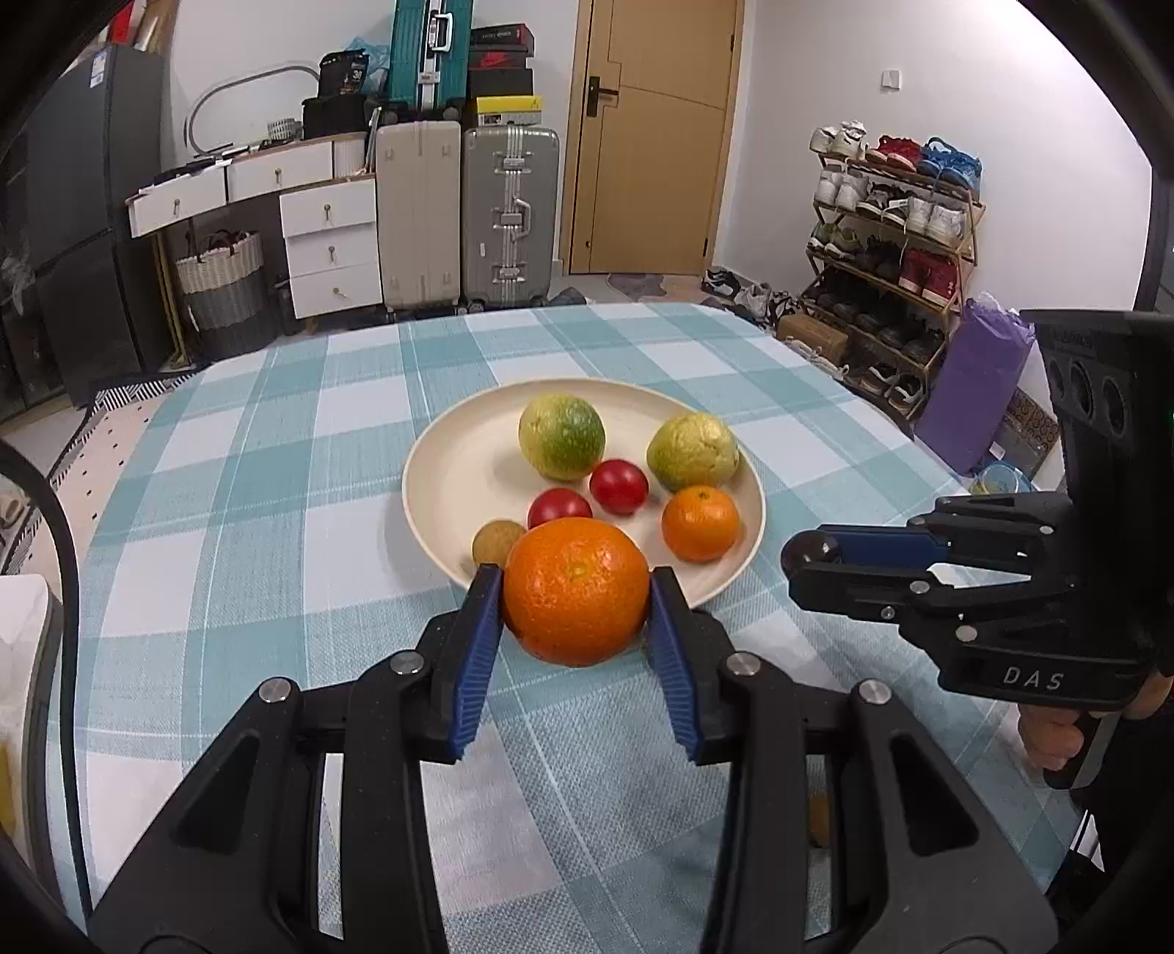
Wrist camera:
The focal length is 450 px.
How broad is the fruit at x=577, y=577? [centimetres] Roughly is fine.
4 cm
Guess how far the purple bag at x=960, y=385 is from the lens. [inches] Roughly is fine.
41 in
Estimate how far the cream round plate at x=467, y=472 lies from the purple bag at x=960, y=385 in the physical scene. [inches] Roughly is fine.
60 in
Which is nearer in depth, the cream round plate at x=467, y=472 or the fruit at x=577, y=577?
The fruit
